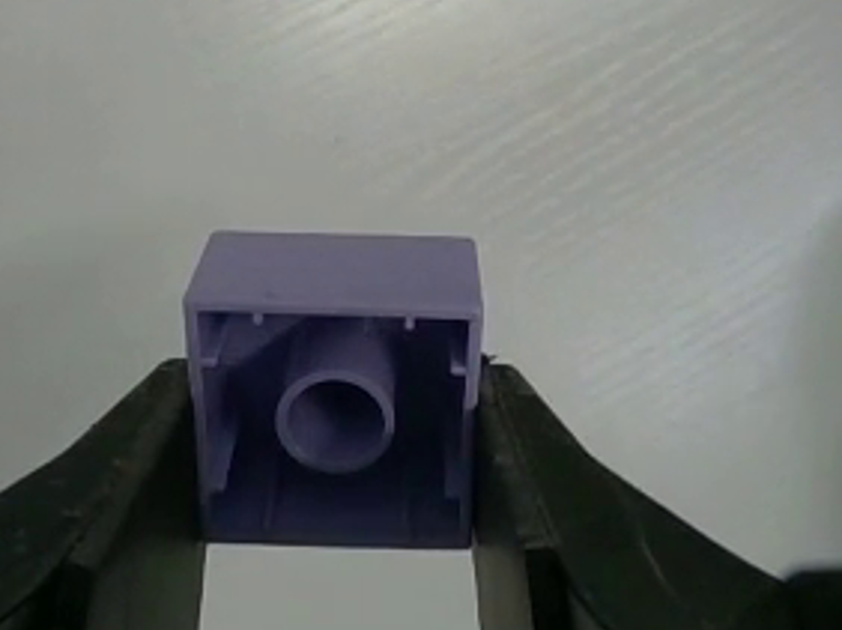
check: width of the purple lego near x=332, y=344 < 55 millimetres? Write 1 for yes and 0 for no.
=> 1
